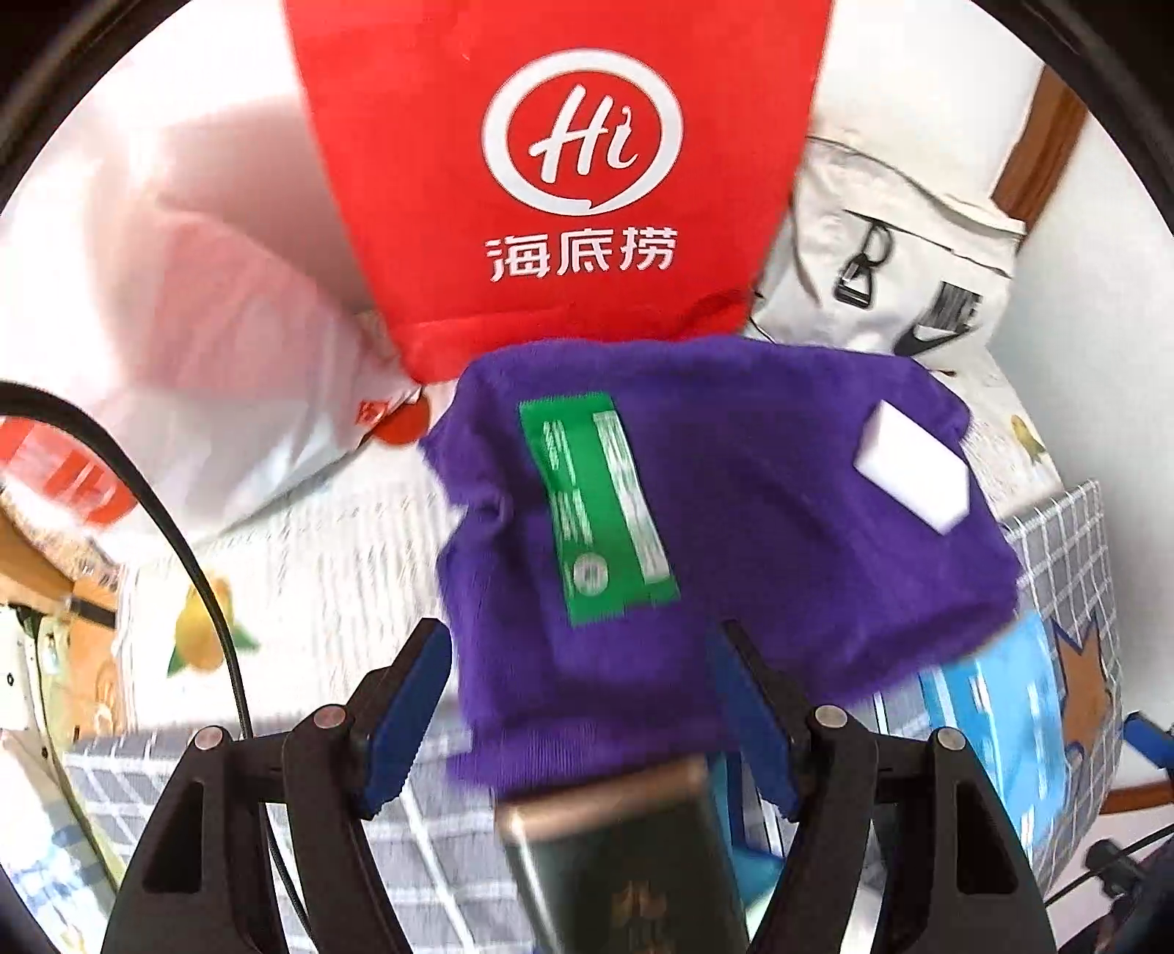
estimated width of the green label = 5.0cm
3D distance between the green label seen at (613, 564) and the purple towel seen at (743, 435) = 11.7cm
